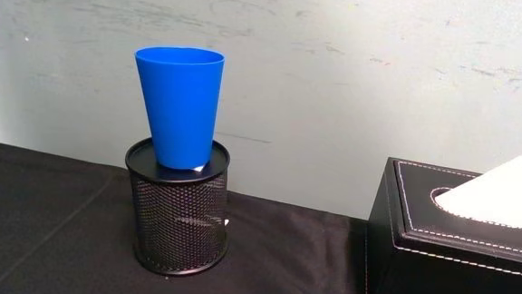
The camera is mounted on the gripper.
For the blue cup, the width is 2.0 inches.
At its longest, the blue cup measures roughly 3.7 inches.
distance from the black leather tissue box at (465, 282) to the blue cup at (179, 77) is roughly 9.2 inches
